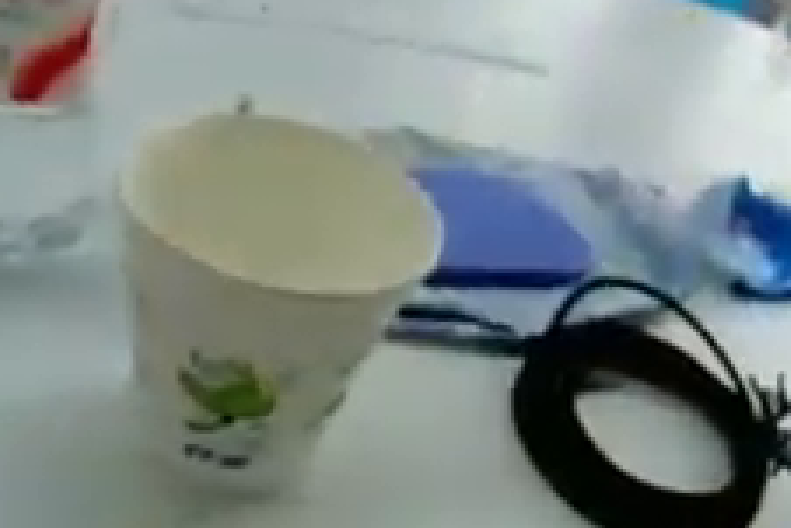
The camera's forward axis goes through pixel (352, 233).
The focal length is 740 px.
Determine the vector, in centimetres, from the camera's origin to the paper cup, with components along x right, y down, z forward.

(-2.7, 0.8, 13.7)

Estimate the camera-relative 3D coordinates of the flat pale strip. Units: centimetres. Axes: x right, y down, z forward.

(-2.9, -14.9, 51.1)

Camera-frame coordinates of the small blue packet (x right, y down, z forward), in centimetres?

(21.9, -0.9, 42.3)

